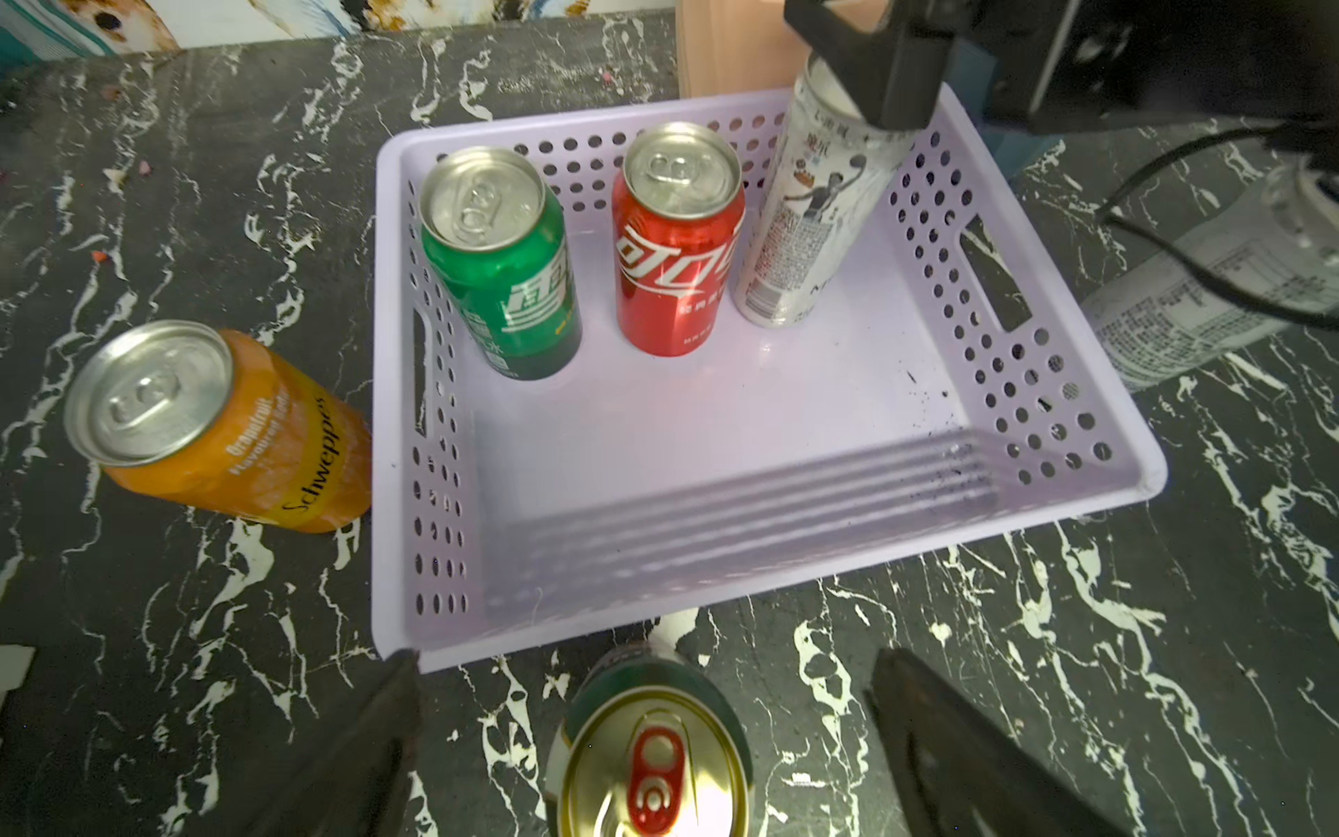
Q1. If I drag the green-and-gold can at column 648, row 768 straight away from the orange can at column 202, row 423, which way does it move in the image, right or left?
A1. Right.

Q2. If a scanner bar swept this photo starting at its right side, which would it pass over sooner, the green can at column 495, row 234 or the tall silver can at column 834, row 164?
A2. The tall silver can.

Q3. With pixel x growing to the right, is the x of the green can at column 495, row 234 minus the x of the tall silver can at column 834, row 164 positive or negative?
A3. Negative.

Q4. If this image were projected onto a thin translucent screen, which side of the green-and-gold can at column 648, row 768 would the orange can at column 202, row 423 seem to be on, left or right, to someone standing behind the screen?
A4. Right.

Q5. Under the convention that brightness falls off with distance from the lens in a depth image, which object shows up more dimly, the tall silver can at column 834, row 164 or the green-and-gold can at column 648, row 768?
A5. The tall silver can.

